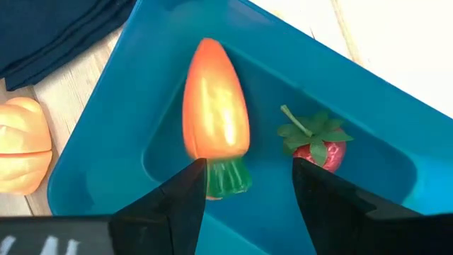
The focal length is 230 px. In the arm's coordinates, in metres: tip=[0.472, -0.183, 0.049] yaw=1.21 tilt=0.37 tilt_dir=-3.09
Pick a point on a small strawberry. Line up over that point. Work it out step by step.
Small strawberry: at (315, 141)
Spot straight below the gripper: (257, 153)
Offset right in the picture ≈ 0.032 m
Offset up in the picture ≈ 0.011 m
Picture right, in the arm's axes = (cos(yaw), sin(yaw)) = (cos(1.21), sin(1.21)) = (0.353, 0.936)
Picture up, in the arm's axes = (-sin(yaw), cos(yaw)) = (-0.936, 0.353)
Move = offset right * picture right + offset up * picture up = 0.032 * (0.353, 0.936) + 0.011 * (-0.936, 0.353) = (0.001, 0.034) m
New position = tip + move = (0.472, -0.183) + (0.001, 0.034) = (0.473, -0.149) m
Distance to move = sqrt(0.001^2 + 0.034^2) = 0.034 m
Lined up to begin with (within 0.02 m)? 0.034 >= 0.02, so no
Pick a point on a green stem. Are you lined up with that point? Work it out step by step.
Green stem: at (284, 107)
Spot straight below the gripper: (257, 153)
Offset right in the picture ≈ 0.017 m
Offset up in the picture ≈ 0.031 m
Picture right, in the arm's axes = (cos(yaw), sin(yaw)) = (cos(1.21), sin(1.21)) = (0.353, 0.936)
Picture up, in the arm's axes = (-sin(yaw), cos(yaw)) = (-0.936, 0.353)
Move = offset right * picture right + offset up * picture up = 0.017 * (0.353, 0.936) + 0.031 * (-0.936, 0.353) = (-0.023, 0.027) m
New position = tip + move = (0.472, -0.183) + (-0.023, 0.027) = (0.449, -0.156) m
Distance to move = sqrt((-0.023)^2 + 0.027^2) = 0.035 m
Lined up (within 0.02 m)? 0.035 >= 0.02, so no
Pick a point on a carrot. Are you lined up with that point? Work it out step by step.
Carrot: at (216, 129)
Spot straight below the gripper: (257, 153)
Offset right in the picture ≈ -0.020 m
Offset up in the picture ≈ 0.017 m
Picture right, in the arm's axes = (cos(yaw), sin(yaw)) = (cos(1.21), sin(1.21)) = (0.353, 0.936)
Picture up, in the arm's axes = (-sin(yaw), cos(yaw)) = (-0.936, 0.353)
Move = offset right * picture right + offset up * picture up = -0.020 * (0.353, 0.936) + 0.017 * (-0.936, 0.353) = (-0.023, -0.013) m
New position = tip + move = (0.472, -0.183) + (-0.023, -0.013) = (0.449, -0.196) m
Distance to move = sqrt((-0.023)^2 + (-0.013)^2) = 0.026 m
Lined up (within 0.02 m)? 0.026 >= 0.02, so no
